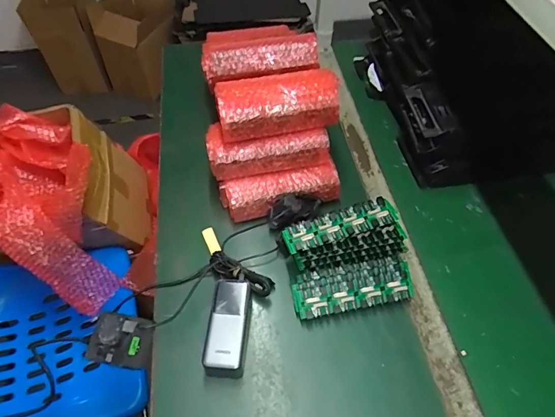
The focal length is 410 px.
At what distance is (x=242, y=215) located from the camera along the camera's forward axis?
2.392ft

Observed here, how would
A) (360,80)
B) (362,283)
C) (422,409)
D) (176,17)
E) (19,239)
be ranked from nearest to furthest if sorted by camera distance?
(422,409) → (362,283) → (19,239) → (360,80) → (176,17)

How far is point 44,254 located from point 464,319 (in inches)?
29.98

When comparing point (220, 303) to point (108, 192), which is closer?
point (220, 303)

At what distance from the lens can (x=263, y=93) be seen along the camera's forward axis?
0.662 meters

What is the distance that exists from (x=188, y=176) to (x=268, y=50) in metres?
0.334

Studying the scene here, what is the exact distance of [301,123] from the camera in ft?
2.257

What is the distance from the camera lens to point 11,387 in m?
0.881

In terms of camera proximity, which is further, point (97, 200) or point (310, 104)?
point (97, 200)

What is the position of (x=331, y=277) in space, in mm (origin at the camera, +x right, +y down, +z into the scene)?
(84, 107, 628)

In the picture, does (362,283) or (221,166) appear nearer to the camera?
(362,283)

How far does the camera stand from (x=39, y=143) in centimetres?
91.2

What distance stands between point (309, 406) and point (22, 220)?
0.635 meters

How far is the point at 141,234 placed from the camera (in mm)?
1080

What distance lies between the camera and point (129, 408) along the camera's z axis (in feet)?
2.703

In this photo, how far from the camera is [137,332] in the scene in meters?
0.585

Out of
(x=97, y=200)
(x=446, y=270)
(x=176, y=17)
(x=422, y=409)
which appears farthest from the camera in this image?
(x=176, y=17)

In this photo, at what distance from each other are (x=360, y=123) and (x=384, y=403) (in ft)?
1.897

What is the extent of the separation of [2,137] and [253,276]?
672 mm

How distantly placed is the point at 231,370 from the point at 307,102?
43.2 cm

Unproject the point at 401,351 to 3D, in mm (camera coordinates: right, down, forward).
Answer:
(183, 211, 599)

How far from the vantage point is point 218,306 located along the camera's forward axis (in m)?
0.588

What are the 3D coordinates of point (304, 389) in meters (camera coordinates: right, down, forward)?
(0.038, 0.254, 0.570)
